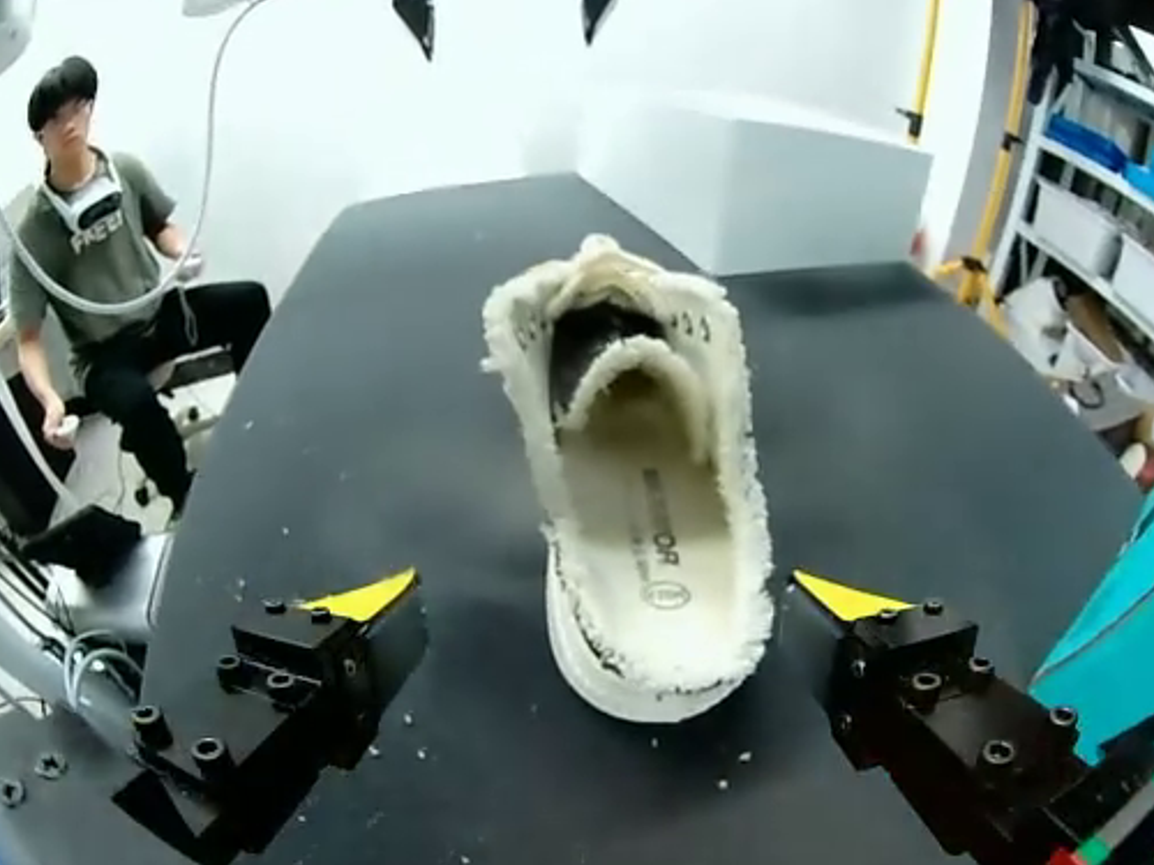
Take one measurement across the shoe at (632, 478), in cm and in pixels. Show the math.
Physical size ≈ 7.3 cm
Endpoints: (538, 502), (756, 449)
Apparent size = √((756 - 538)² + (502 - 449)²) = 224 px
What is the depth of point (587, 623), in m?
0.13
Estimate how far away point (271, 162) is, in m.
1.14
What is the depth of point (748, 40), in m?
1.27
